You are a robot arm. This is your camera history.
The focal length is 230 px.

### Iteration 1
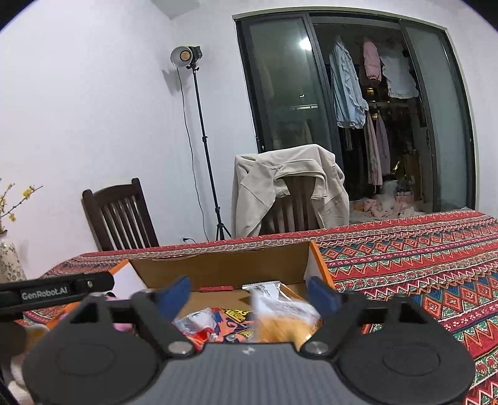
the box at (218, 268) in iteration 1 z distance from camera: 0.36 m.

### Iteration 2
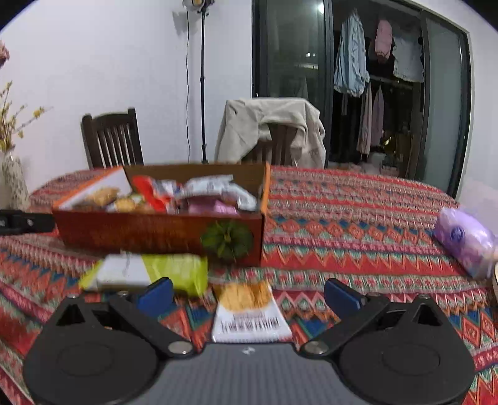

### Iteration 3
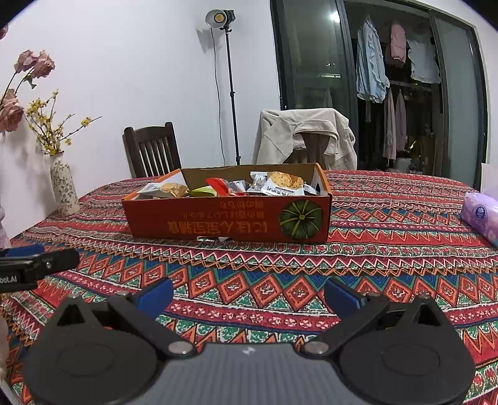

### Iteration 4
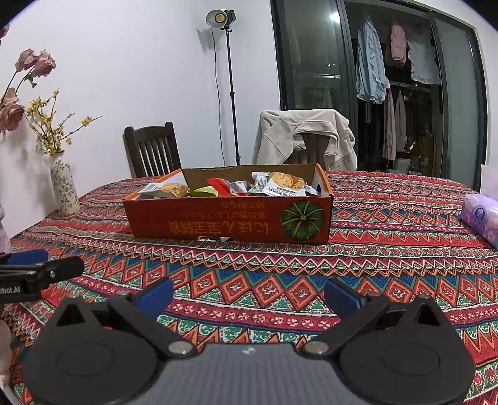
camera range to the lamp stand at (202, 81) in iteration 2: 1.54 m.
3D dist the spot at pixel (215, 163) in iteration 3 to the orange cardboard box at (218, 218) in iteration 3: 1.59 m.
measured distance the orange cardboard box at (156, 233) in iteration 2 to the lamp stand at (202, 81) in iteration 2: 1.74 m.
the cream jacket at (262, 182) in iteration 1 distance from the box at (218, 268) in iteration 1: 0.78 m.
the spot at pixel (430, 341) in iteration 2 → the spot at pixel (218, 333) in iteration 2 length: 0.16 m.
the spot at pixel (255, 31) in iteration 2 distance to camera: 1.44 m.
